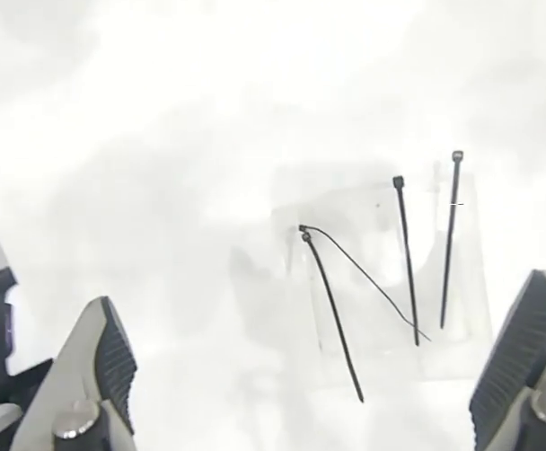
**Question:** Find which of the point at (455, 110) and the point at (224, 197) lies farther from the camera.
**Answer:** The point at (224, 197) is more distant.

**Question:** From the camera, how far is the point at (258, 382)?
**Answer:** Its depth is about 236 millimeters.

**Question:** Work out how far the point at (544, 265) is from the camera's viewpoint.
**Answer:** Estimated at 191 millimeters.

**Question:** I want to know how far the point at (17, 64) is from the camera.
**Answer:** It's roughly 281 millimeters from the lens.

**Question:** Depth of the point at (266, 225) from the viewer?
**Answer:** That's 235 millimeters.

**Question:** Estimate the distance between the camera and the point at (78, 57).
**Answer:** The camera is 269 millimeters from the point at (78, 57).

**Question:** Please compute the straight-line distance between the point at (455, 110) and the point at (17, 64).
**Answer:** ~267 millimeters

